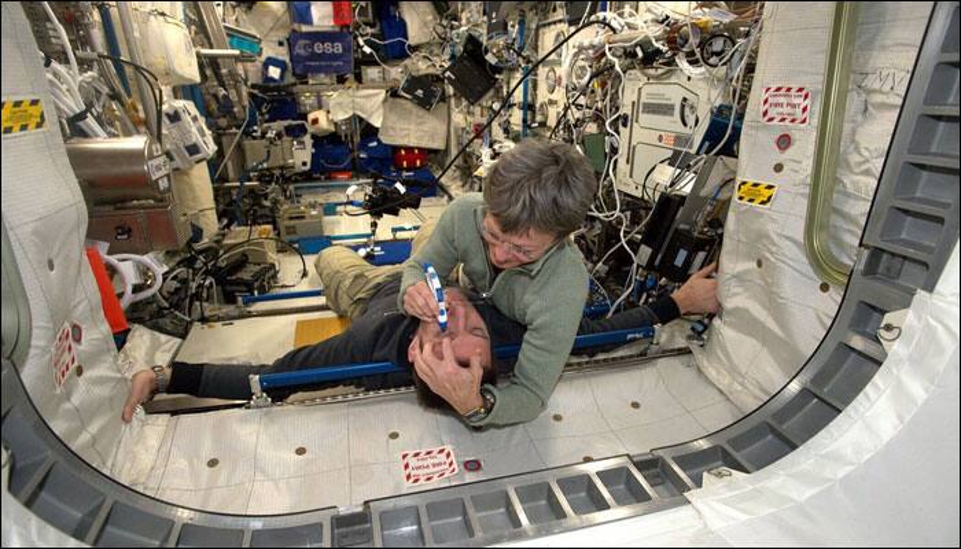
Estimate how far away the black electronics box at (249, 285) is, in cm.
325.6
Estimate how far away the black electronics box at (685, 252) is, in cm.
214.5
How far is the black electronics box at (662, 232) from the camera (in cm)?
220.5
